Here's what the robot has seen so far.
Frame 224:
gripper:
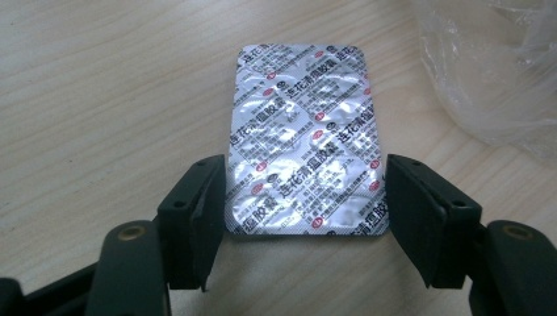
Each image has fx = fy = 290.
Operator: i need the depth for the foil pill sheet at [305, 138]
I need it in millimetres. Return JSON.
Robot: {"value_mm": 95}
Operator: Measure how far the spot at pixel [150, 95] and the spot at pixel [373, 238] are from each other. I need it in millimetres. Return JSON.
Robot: {"value_mm": 112}
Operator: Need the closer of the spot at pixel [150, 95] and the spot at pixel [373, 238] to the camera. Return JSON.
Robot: {"value": "spot at pixel [373, 238]"}
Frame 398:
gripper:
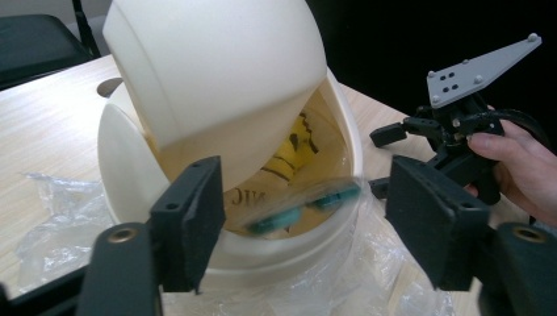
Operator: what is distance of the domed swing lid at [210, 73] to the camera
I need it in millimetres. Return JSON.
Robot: {"value_mm": 99}
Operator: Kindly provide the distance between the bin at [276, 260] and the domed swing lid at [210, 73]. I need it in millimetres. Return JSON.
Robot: {"value_mm": 74}
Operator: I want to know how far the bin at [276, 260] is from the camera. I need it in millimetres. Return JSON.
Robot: {"value_mm": 112}
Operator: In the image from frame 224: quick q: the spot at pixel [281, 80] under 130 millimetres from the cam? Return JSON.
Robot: {"value": true}
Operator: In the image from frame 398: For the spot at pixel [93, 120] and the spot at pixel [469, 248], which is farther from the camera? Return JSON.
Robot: {"value": "spot at pixel [93, 120]"}
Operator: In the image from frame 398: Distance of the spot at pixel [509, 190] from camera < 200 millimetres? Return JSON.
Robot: {"value": false}
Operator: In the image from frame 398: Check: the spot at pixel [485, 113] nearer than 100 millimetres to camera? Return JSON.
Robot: {"value": false}
